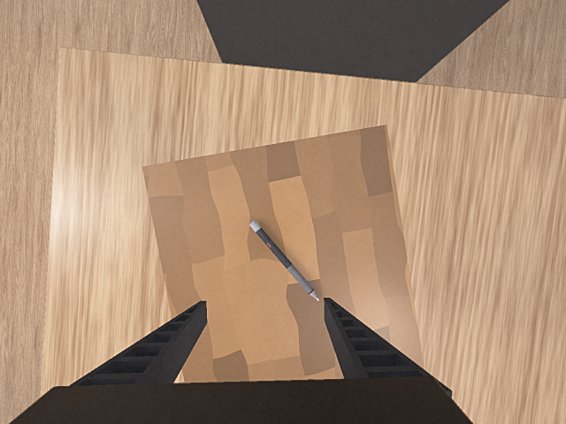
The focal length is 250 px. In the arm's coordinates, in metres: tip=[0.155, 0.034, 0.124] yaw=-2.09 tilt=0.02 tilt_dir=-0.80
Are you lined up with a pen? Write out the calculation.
Pen: at (283, 259)
Going straight down, the gripper lands at: (271, 264)
Gap right in the image ≈ 0.012 m
Gap up in the image ≈ 0.007 m
Image right, in the arm's axes = (cos(yaw), sin(yaw)) = (cos(-2.09), sin(-2.09)) = (-0.496, -0.868)
Image up, in the arm's axes = (-sin(yaw), cos(yaw)) = (0.868, -0.496)
Move = gap right × image right + gap up × image up = 0.012 × (-0.496, -0.868) + 0.007 × (0.868, -0.496) = (0.000, -0.014) m
New position = tip + move = (0.155, 0.034) + (0.000, -0.014) = (0.155, 0.020) m
Length of the move = √(0.000² + (-0.014)²) = 0.014 m
Lined up (within 0.02 m)? 0.014 < 0.02, so yes
